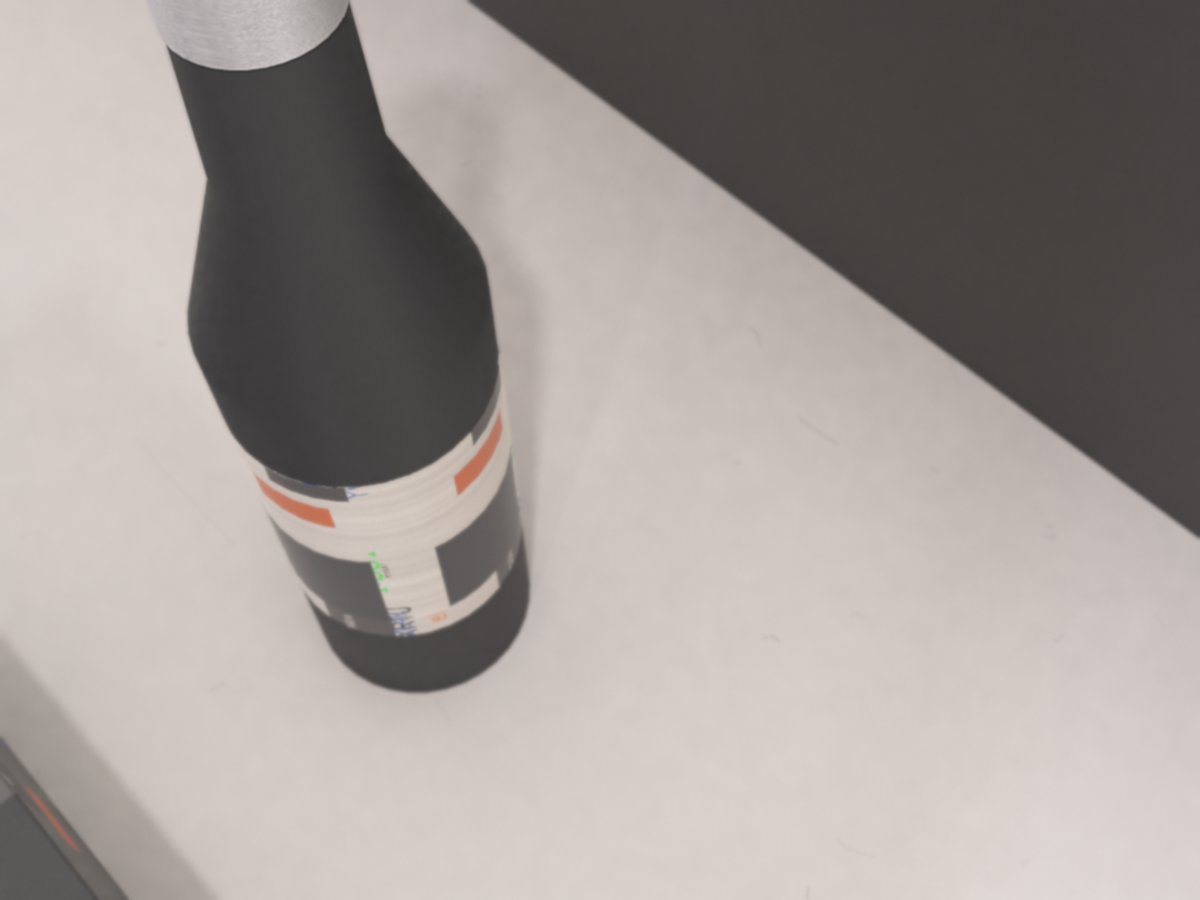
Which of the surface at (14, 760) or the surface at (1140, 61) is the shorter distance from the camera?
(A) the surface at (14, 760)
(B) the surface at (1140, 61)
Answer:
(B)
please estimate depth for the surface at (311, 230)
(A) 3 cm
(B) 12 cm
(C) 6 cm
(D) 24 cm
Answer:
(D)
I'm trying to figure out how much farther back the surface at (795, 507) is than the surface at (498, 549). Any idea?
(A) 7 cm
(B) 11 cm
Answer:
(A)
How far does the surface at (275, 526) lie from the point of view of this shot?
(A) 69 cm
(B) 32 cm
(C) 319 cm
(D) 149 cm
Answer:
(B)
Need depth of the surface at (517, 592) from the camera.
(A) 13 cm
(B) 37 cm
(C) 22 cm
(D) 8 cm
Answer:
(B)
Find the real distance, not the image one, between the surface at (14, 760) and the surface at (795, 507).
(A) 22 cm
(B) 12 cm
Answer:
(A)
